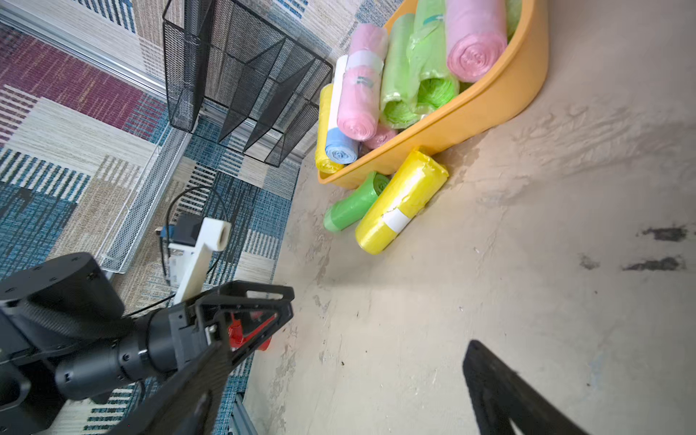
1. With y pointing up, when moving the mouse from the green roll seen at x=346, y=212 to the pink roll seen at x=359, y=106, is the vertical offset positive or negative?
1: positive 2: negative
1
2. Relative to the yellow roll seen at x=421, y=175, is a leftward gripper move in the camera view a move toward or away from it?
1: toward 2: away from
2
